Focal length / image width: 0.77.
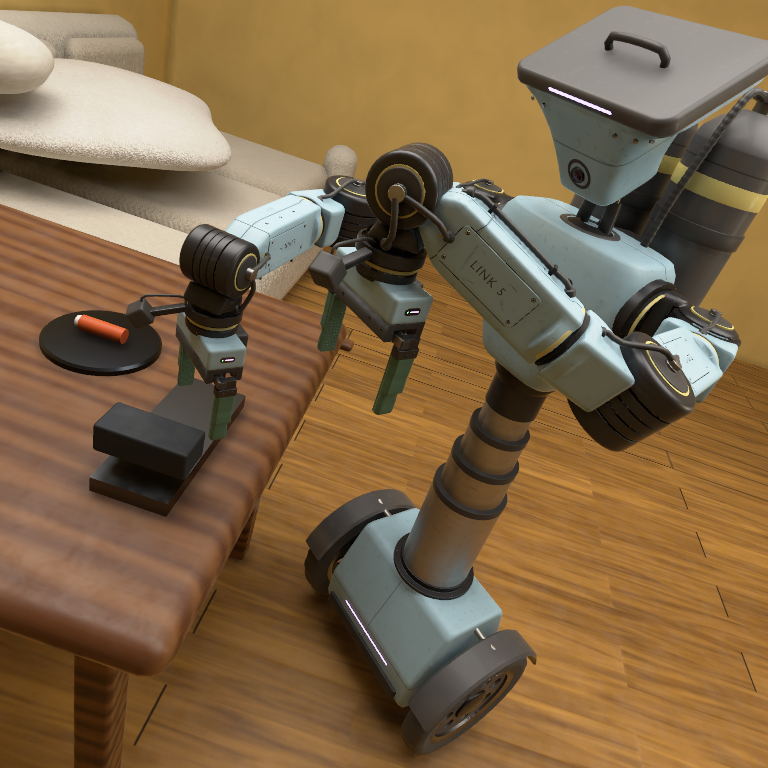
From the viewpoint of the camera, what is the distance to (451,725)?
141.0cm

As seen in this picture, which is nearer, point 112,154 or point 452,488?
point 452,488

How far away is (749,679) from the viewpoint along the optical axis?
74.46 inches

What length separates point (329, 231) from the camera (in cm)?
86.8

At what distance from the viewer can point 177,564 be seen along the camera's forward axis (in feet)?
2.483

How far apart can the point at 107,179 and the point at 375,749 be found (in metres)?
2.135

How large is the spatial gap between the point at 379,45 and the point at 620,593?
131.81 inches

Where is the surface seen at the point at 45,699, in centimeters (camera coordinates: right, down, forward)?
(-73.1, 68.1, 129.9)

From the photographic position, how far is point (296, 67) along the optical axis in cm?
384.0

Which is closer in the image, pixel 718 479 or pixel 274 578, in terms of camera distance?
pixel 274 578

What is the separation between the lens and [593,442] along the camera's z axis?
2803 millimetres

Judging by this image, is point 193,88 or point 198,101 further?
point 193,88

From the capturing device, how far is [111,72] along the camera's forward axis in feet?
7.754

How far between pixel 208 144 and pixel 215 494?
5.661 ft

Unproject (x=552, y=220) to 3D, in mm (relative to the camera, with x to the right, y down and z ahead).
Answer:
(264, -256, 942)

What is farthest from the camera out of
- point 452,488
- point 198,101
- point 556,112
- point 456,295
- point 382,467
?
point 456,295

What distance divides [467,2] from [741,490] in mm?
3048

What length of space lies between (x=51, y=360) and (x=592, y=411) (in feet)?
2.848

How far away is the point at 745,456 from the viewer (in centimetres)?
310.7

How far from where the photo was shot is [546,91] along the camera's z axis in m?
0.836

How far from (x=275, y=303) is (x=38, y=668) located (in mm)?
975

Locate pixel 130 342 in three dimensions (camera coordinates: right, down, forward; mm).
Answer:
(-456, -75, 1083)

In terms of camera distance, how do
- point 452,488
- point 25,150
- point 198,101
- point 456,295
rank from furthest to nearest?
point 456,295 > point 198,101 > point 25,150 > point 452,488
